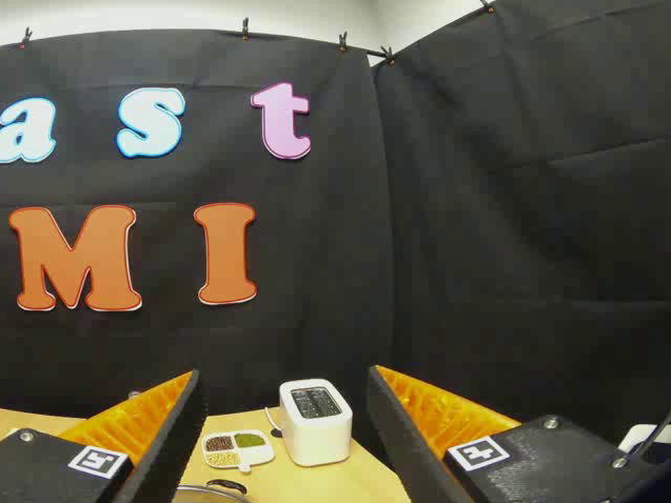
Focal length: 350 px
From where this photo was taken, how far away is the spot at pixel x=170, y=212? A rough figure will do. Answer in a sentence.
By my estimate, the spot at pixel x=170, y=212 is 0.78 meters from the camera.

Is the spot at pixel x=257, y=373 at a shallower depth than the spot at pixel x=540, y=253?
no

How much deeper does the spot at pixel x=364, y=312 sit in the image than the spot at pixel x=33, y=395? A rough figure will do. Answer in a sentence.
Depth-wise, the spot at pixel x=364, y=312 exceeds the spot at pixel x=33, y=395 by 0.51 meters.

